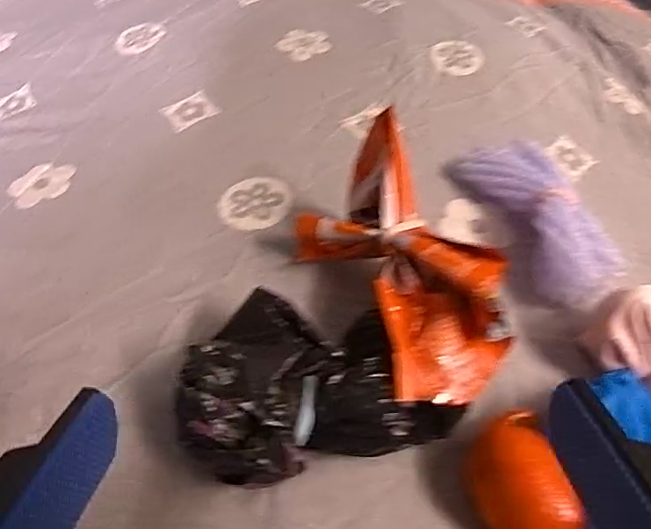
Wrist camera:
Q: How far away does the grey patterned bedspread at (67, 133) sit from the point where this was shot? Measure in centimetres.
A: 35.8cm
Q: Please estimate how far the orange snack wrapper at (409, 292) lies from the crumpled black bag at (278, 402). Measure in centimetres.
A: 7.7cm
Q: Length of the straight line joining the grey patterned bedspread at (67, 133) and the surface at (410, 268)? Measure in centimetres.
A: 27.3cm
Q: From the camera's point of view, is the surface at (441, 511) or the orange snack wrapper at (409, 292) farther away?
A: the orange snack wrapper at (409, 292)
Q: How far away from the viewer does the surface at (410, 268) sit? Measure in centimetres.
A: 24.6cm
